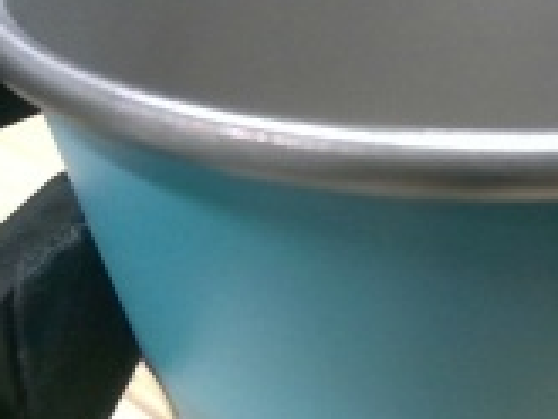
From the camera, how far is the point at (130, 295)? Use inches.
2.8
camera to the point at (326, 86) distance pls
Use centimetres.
12.0
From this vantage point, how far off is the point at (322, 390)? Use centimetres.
5.8
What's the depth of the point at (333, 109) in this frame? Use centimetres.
12.2
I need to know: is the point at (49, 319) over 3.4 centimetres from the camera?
yes
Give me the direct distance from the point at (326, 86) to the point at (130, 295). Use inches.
2.4
